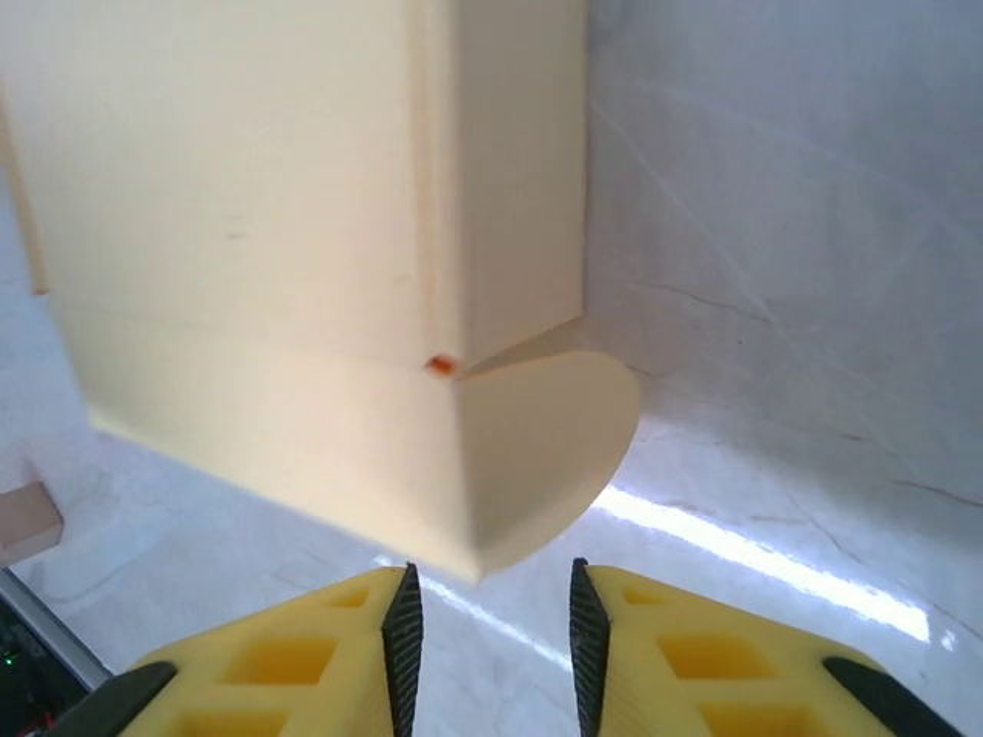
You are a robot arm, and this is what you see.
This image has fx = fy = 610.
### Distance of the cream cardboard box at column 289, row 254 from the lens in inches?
~4.1 inches

